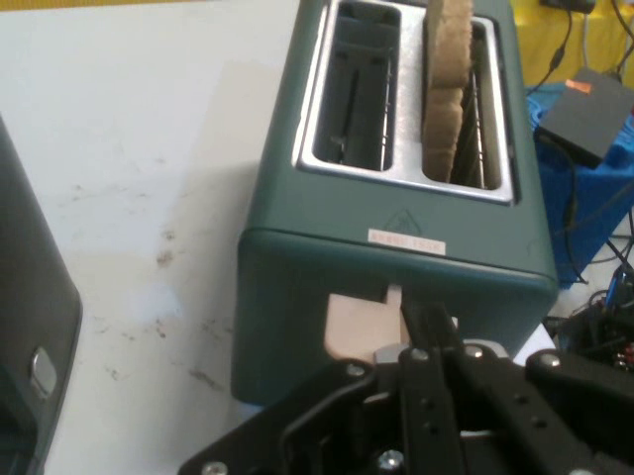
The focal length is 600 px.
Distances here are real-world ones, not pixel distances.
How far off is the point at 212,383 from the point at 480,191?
0.686ft

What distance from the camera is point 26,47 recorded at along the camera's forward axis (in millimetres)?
559

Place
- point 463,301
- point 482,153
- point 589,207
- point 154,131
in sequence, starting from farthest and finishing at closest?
point 589,207 > point 154,131 > point 482,153 > point 463,301

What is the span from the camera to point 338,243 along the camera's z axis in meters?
0.237

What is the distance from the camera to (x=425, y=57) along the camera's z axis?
324 mm

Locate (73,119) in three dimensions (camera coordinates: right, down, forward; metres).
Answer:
(-0.205, -0.099, 0.508)

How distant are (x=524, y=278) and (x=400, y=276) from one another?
0.160 feet

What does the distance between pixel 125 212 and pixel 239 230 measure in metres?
0.086

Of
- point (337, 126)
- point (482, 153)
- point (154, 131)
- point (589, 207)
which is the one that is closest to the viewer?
point (482, 153)

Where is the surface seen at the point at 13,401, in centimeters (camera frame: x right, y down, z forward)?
(-14.4, 7.8, 28.6)

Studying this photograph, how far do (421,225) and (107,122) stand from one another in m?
0.356

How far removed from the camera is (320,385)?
0.427ft

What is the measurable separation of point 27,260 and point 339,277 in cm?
15.9

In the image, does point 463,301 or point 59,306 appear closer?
point 463,301

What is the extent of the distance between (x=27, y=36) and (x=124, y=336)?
1.137 feet

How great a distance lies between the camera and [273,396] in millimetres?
341

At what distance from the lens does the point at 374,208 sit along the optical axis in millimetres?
250

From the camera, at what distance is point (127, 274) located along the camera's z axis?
41.8 centimetres

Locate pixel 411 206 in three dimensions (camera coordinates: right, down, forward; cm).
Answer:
(4.0, -1.3, 25.4)

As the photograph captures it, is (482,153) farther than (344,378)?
Yes

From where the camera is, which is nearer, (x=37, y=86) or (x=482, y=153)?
(x=482, y=153)

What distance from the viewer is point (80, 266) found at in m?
0.417

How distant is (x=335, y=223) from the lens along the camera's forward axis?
24.3 centimetres
